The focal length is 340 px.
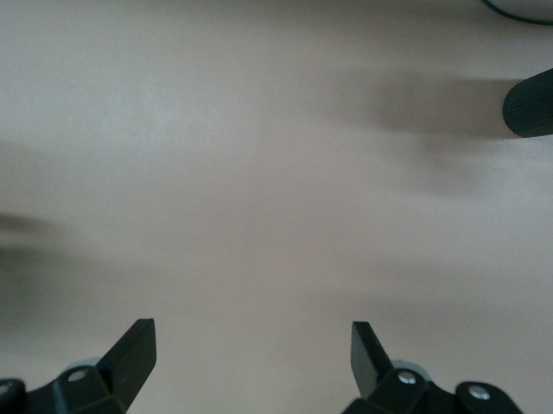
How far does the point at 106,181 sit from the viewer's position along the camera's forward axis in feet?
1.928

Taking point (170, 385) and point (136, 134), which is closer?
point (136, 134)

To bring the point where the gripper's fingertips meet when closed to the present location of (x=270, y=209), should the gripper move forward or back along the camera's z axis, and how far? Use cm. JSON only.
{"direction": "forward", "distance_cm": 41.9}

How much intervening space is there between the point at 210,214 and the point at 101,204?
197 mm

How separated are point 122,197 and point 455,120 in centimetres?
58.8

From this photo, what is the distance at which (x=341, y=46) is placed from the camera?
548 millimetres

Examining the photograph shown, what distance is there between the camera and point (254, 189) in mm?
580

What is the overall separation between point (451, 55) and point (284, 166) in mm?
328

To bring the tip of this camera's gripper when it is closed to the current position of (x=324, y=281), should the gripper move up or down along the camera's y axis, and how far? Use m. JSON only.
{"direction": "down", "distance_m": 0.070}

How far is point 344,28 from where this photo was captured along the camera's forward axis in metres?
0.545

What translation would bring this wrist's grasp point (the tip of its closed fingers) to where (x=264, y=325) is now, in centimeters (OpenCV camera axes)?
(-1.4, 15.4, 44.3)

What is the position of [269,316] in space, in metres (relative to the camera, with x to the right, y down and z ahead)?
(-0.017, 0.195, 0.604)

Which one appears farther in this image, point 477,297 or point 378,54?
point 477,297

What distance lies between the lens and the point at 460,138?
1.830ft

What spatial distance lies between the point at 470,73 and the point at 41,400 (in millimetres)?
654

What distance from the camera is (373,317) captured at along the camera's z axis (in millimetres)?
597

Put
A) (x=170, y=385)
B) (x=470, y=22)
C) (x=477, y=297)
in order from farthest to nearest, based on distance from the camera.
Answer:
(x=170, y=385) > (x=477, y=297) > (x=470, y=22)

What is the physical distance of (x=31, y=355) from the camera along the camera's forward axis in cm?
62.9

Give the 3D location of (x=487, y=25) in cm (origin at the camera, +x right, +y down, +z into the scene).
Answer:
(33.9, -29.7, 53.6)

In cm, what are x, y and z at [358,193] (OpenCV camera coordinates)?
(13.6, -2.5, 57.4)

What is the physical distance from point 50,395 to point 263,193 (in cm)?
48.8

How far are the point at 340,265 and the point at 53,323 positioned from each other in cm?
54.4

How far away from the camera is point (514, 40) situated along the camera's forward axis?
0.538 m

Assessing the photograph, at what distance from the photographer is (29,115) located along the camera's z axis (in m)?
0.579

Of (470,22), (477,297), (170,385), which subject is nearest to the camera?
(470,22)

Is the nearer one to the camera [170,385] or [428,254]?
[428,254]

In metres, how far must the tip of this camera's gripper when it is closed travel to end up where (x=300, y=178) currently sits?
0.429
